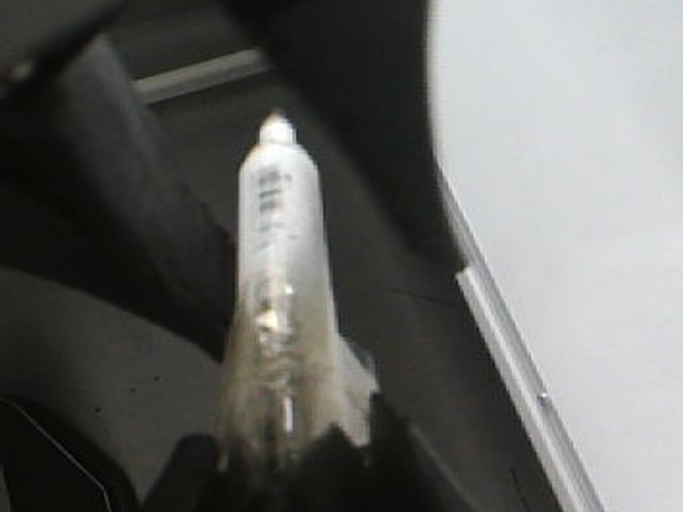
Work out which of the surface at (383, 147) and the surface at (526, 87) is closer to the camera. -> The surface at (383, 147) is closer to the camera.
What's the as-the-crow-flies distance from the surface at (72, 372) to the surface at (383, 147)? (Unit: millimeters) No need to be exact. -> I'd say 992 millimeters.
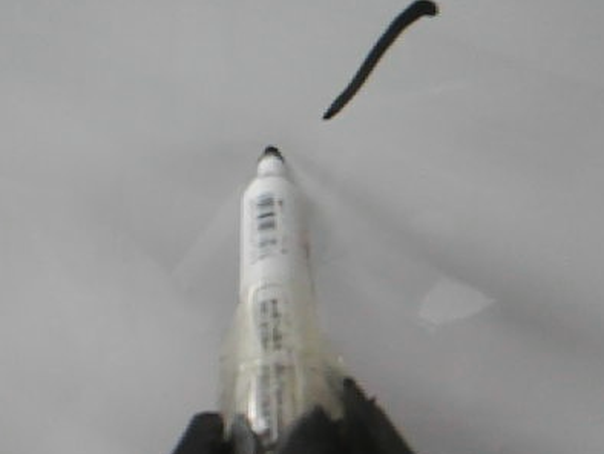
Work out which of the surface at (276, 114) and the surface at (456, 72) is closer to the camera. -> The surface at (456, 72) is closer to the camera.
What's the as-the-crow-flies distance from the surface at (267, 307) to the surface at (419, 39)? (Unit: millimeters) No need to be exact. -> I'd say 73 millimeters.
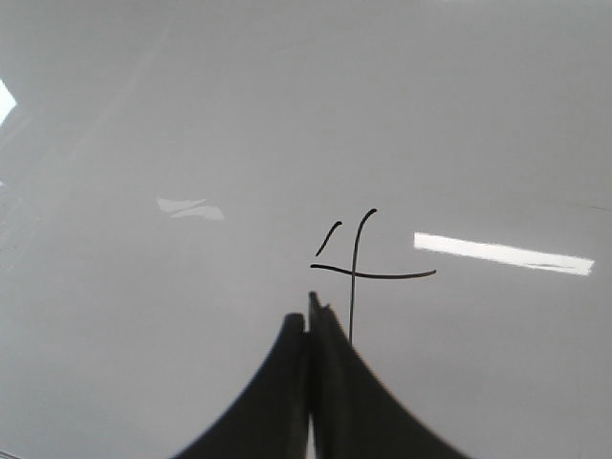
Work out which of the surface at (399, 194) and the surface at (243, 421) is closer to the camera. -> The surface at (243, 421) is closer to the camera.
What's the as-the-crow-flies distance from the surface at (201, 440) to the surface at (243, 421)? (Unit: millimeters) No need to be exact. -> I'd say 7 millimeters.
